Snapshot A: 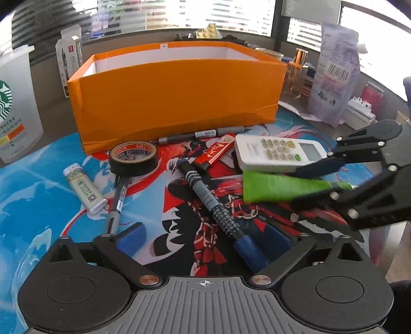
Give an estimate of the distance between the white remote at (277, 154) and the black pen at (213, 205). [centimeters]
10.1 cm.

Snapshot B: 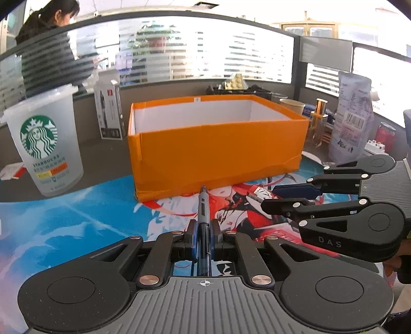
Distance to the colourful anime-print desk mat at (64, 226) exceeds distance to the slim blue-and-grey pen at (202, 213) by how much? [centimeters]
7.8 cm.

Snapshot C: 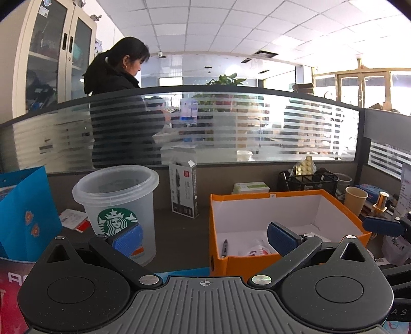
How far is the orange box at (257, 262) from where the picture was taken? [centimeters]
23.2 cm.

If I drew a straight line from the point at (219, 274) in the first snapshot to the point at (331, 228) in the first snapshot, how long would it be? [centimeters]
12.4 cm.

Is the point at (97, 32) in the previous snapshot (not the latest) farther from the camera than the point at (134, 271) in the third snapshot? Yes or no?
Yes.

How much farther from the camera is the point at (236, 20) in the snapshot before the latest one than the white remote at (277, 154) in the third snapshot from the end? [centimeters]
24.1 cm.

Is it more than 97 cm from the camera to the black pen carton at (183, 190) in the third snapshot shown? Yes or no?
No.

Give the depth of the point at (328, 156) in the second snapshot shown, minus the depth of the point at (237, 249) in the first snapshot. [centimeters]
26.2 cm.

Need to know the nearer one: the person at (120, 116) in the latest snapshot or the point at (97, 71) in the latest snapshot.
The person at (120, 116) in the latest snapshot.

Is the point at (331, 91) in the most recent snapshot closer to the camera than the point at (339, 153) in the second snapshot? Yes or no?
No.

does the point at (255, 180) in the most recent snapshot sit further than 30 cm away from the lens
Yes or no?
Yes.

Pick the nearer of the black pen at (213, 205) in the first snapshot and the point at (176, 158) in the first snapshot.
The black pen at (213, 205) in the first snapshot.

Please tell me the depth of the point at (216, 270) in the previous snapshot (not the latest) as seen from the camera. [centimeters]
17.6 cm.

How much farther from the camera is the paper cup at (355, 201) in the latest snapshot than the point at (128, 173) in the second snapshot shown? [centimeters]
7.5 cm.

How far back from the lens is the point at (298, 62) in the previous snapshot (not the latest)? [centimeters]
60.8 cm.

